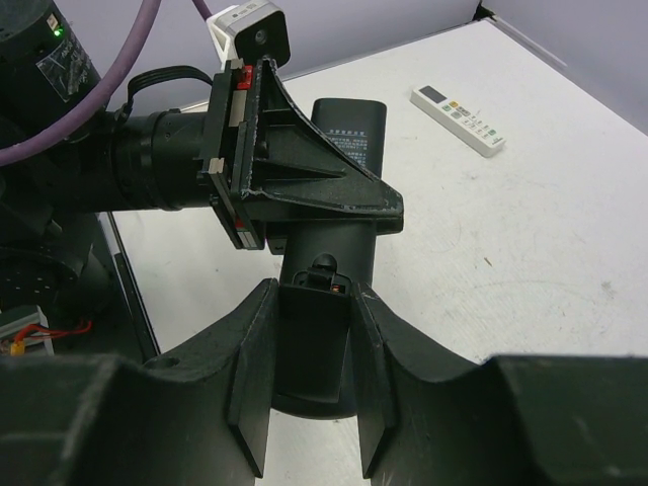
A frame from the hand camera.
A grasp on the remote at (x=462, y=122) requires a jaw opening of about 0.038 m.
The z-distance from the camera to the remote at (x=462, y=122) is 0.540 m.
